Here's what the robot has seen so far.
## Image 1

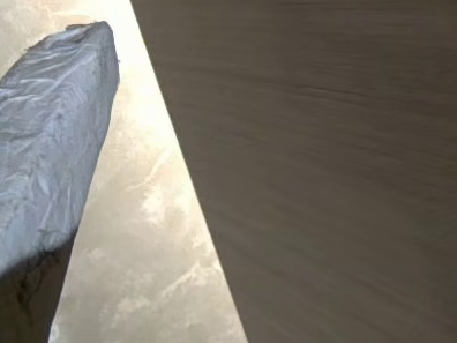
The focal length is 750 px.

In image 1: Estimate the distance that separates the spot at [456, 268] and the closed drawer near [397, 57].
58 mm

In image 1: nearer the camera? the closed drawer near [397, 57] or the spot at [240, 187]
the closed drawer near [397, 57]

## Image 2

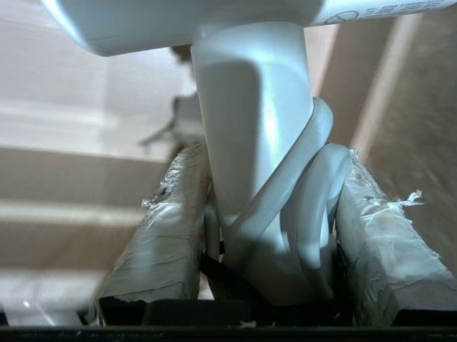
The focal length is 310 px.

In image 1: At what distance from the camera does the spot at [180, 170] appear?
617 mm

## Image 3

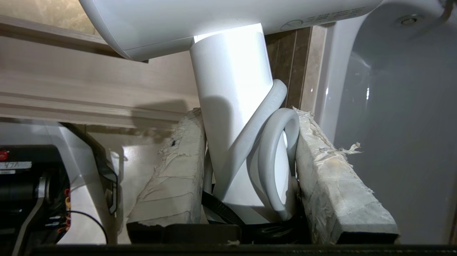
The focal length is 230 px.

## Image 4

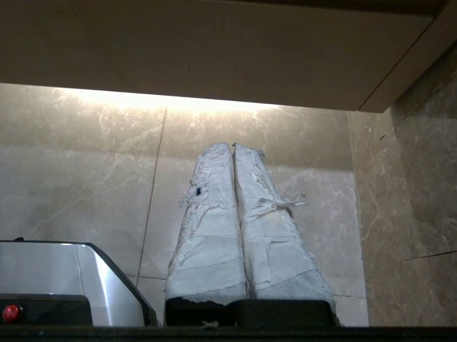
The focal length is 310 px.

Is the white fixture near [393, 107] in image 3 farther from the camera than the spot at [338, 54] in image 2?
yes

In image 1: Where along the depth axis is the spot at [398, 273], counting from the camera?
218 mm

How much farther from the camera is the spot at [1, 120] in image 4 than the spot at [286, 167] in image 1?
631 mm

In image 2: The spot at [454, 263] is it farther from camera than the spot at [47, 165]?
no

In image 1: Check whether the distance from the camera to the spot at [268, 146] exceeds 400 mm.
no

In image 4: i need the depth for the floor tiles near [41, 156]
858 mm

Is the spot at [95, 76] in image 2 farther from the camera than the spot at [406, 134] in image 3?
no

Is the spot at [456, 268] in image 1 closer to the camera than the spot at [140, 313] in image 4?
yes

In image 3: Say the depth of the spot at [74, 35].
568 mm

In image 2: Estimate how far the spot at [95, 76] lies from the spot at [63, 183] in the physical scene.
132 mm

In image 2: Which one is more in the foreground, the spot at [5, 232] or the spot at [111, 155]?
the spot at [5, 232]

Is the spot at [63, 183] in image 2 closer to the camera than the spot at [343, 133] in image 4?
yes

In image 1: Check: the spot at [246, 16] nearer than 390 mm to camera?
yes

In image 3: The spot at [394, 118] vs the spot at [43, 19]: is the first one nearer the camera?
no

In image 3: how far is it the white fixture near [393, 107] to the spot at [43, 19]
1452 mm

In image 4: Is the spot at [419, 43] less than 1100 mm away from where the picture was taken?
yes

